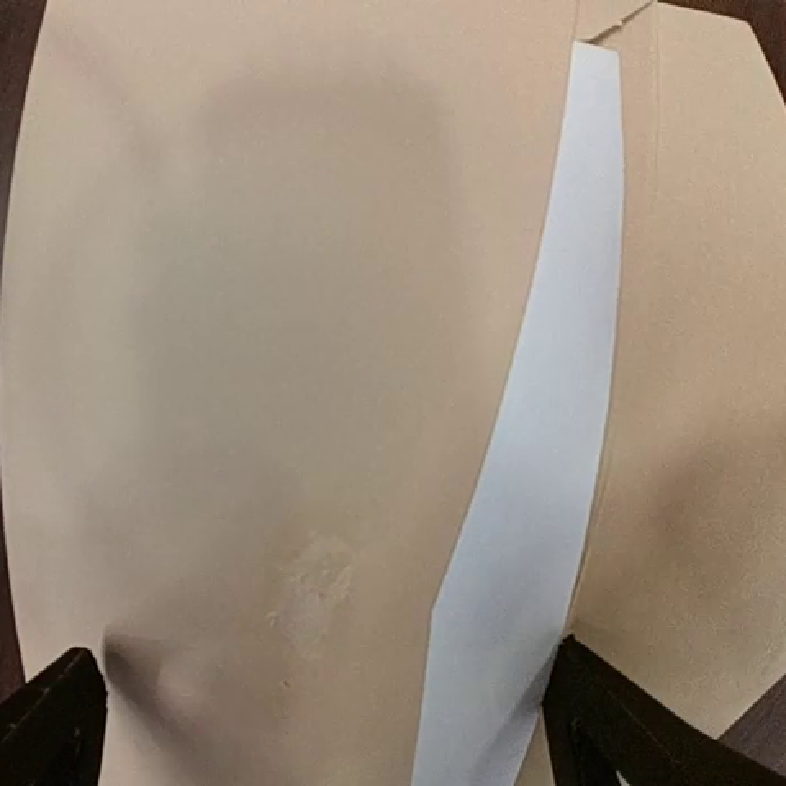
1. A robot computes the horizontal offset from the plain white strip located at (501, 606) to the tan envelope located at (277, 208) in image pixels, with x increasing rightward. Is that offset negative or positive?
negative
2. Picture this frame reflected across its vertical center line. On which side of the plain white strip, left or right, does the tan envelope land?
right
